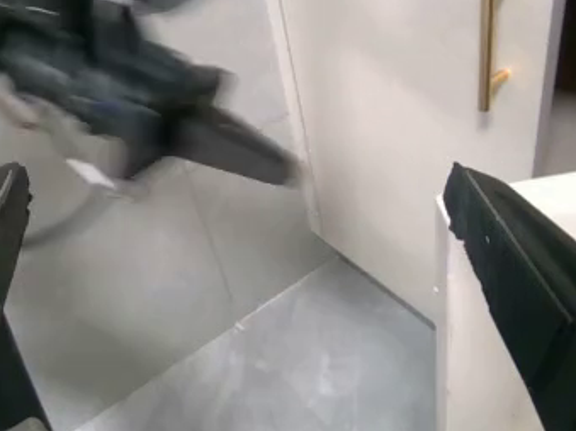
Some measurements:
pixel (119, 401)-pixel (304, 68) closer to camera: pixel (304, 68)
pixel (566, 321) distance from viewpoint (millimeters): 88
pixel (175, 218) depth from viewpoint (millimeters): 901
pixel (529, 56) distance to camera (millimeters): 511
